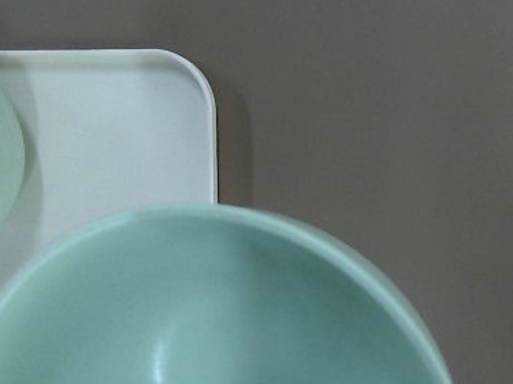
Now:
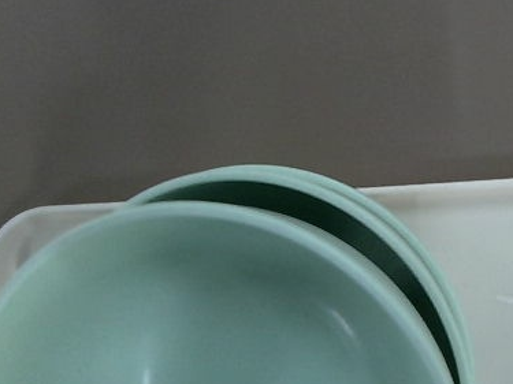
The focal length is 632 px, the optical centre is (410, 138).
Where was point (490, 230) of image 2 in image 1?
[71, 86]
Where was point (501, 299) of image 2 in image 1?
[76, 133]
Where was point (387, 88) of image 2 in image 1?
out of view
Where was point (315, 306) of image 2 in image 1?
out of view
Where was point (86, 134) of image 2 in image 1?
out of view
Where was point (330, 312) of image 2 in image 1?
out of view
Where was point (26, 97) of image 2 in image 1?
out of view
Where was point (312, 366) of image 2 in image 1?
out of view
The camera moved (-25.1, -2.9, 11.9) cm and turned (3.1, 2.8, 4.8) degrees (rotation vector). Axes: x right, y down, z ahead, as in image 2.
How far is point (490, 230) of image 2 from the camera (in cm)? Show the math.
Match in image 1: (71, 86)
Lens distortion: small
With the camera's turn undone = (71, 86) rotated by (-3.1, -2.8, -4.8) degrees = (29, 150)
Shift in x = 29 - 490 = -461 px
Pixels from centre = 29 - 410 = -381 px
Depth = (focal length × move right - pixels from centre × move ahead) / shift = (632 × (-25.1) - (-381) × 11.9) / (-461) = (-15863.2 - (-4533.9)) / (-461) = -11329.3 / (-461) = 24.6 cm
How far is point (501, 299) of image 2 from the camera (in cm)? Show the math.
Match in image 1: (76, 133)
Lens distortion: small
With the camera's turn undone = (76, 133) rotated by (-3.1, -2.8, -4.8) degrees = (37, 198)
Shift in x = 37 - 501 = -464 px
Pixels from centre = 37 - 410 = -373 px
Depth = (focal length × move right - pixels from centre × move ahead) / shift = (632 × (-25.1) - (-373) × 11.9) / (-464) = (-15863.2 - (-4438.7)) / (-464) = -11424.5 / (-464) = 24.6 cm
